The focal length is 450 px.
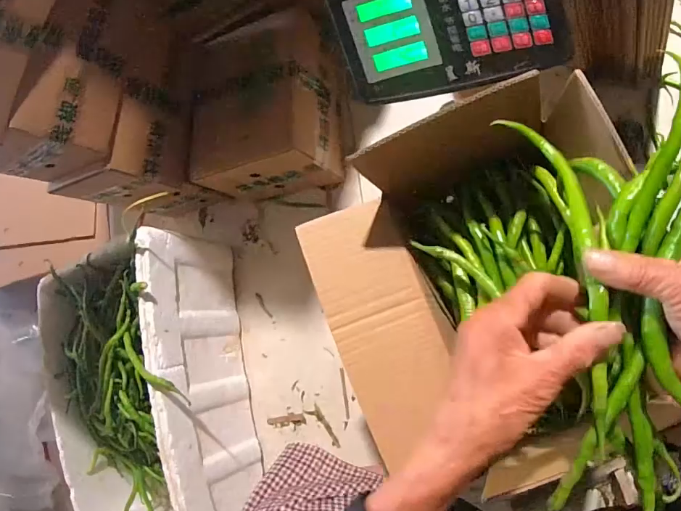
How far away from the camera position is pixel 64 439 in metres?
0.847

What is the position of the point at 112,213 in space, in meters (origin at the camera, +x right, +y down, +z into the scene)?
(-0.639, -0.138, 1.125)

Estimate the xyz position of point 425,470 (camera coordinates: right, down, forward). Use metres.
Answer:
(0.044, 0.118, 0.221)

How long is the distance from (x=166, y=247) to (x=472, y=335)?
61.3cm

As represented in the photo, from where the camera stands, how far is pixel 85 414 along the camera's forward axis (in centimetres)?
77.5

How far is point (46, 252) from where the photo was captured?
830 millimetres

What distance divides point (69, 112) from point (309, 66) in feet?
1.289

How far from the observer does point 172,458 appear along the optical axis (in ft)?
2.035

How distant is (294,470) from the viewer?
1.415 ft

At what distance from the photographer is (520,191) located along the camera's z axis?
0.437 meters

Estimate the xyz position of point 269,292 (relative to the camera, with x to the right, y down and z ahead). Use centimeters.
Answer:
(-14.0, 6.8, 86.3)

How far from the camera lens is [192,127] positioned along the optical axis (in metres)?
0.728

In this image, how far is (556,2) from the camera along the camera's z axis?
14.58 inches

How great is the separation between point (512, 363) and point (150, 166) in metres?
0.647

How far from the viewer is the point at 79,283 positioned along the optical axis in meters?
0.754
